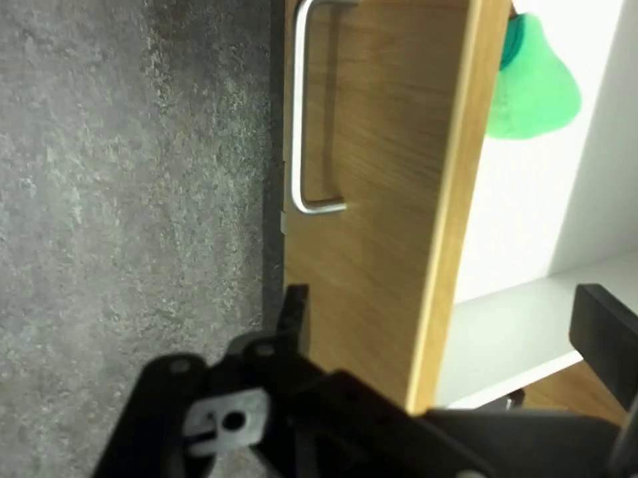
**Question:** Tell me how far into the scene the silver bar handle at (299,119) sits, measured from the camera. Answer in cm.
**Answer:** The depth of the silver bar handle at (299,119) is 24.3 cm.

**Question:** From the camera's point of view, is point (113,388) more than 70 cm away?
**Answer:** yep

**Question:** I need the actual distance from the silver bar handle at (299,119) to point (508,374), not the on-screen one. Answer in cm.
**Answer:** A straight line from the silver bar handle at (299,119) to point (508,374) would be 24.4 cm long.

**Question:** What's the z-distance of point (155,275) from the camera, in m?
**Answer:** From the lens, point (155,275) is about 1.071 m away.

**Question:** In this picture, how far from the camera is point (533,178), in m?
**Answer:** Relative to the camera, point (533,178) sits at a depth of 0.420 m.

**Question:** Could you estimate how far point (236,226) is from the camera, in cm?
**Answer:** Point (236,226) is at a depth of 111.9 cm.

